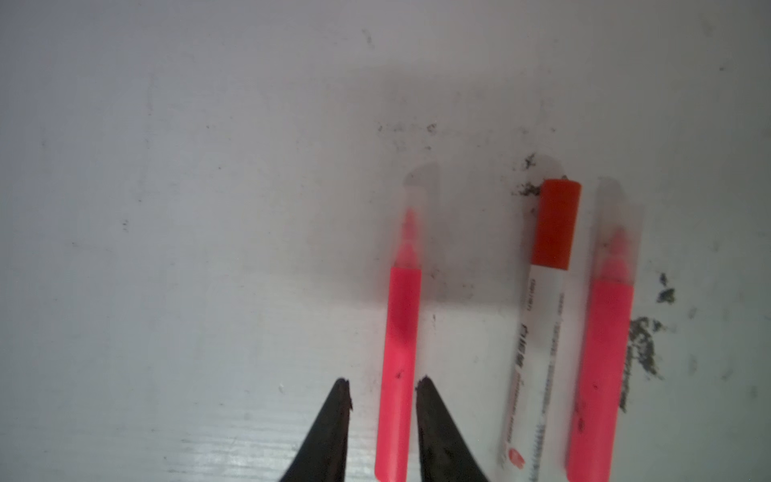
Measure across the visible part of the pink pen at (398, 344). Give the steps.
Actual span: about 1.5 cm
Opposite edges: (384, 343), (416, 346)
Span in the image = sqrt((416 - 384)^2 + (346 - 343)^2) = 32 px
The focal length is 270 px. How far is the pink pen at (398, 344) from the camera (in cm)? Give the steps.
Depth = focal length * actual span / span in the image = 270 * 1.5 / 32 = 12.7 cm
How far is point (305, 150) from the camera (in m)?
0.136
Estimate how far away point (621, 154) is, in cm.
13.7
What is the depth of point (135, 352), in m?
0.135
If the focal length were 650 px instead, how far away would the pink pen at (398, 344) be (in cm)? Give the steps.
Depth = focal length * actual span / span in the image = 650 * 1.5 / 32 = 30.5 cm
